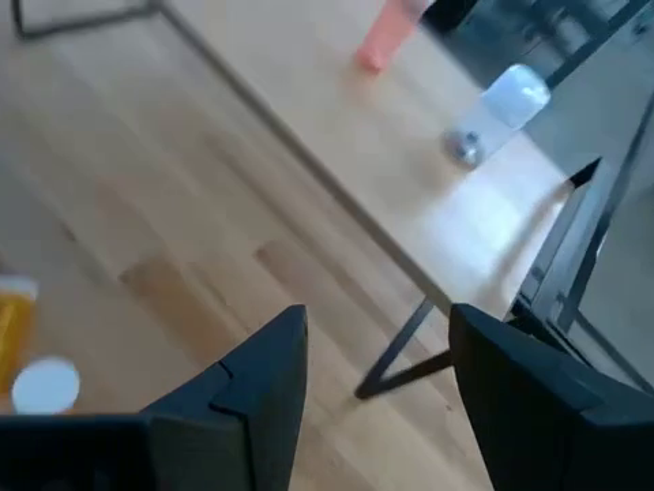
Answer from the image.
Q1. Distance of the pink bottle from the gripper fingertips, in centimetres?
A1. 23.5 cm

Q2. How far is the white cap located at (45, 389) displaced sideways from the gripper fingers, in centimetres?
A2. Left by 15.1 cm

Q3. How much more must the gripper move forward for its fingers to be level with the white cap located at (45, 389), in centimetres?
A3. 7.3 cm

Q4. Seen from my wrist camera, is the white cap located at (45, 389) above or below my line, and how far, in centimetres?
A4. Down by 7.9 cm

